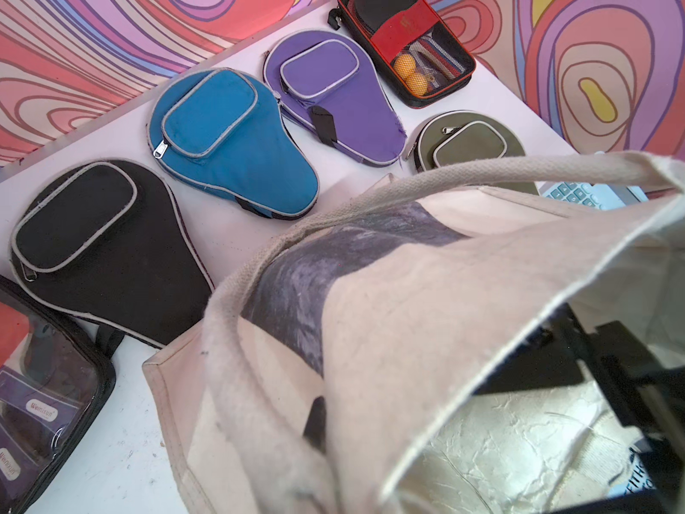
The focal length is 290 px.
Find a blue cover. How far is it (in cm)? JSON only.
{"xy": [222, 145], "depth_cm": 42.2}
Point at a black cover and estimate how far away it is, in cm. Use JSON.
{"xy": [134, 282], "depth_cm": 35.6}
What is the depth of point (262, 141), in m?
0.43
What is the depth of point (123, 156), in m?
0.44
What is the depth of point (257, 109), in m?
0.44
